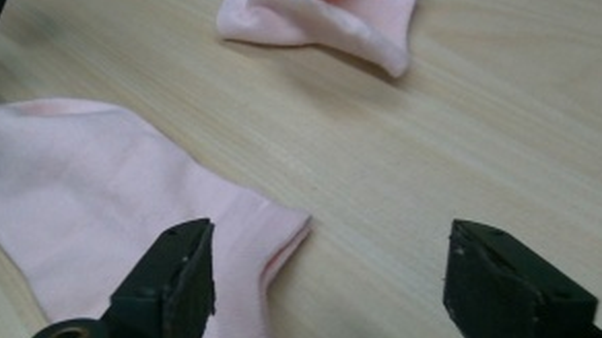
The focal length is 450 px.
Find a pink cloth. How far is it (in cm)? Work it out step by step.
Pixel: (81, 182)
Opposite edges: (41, 304), (230, 182)
Apparent size = √((230 - 41)² + (304 - 182)²) = 225 px
True size ≈ 8.2 cm
Depth = focal length × true size / apparent size = 450 × 8.2 / 225 = 16.4 cm
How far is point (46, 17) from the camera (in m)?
0.255
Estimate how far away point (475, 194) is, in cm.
15.6
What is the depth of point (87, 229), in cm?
17.1
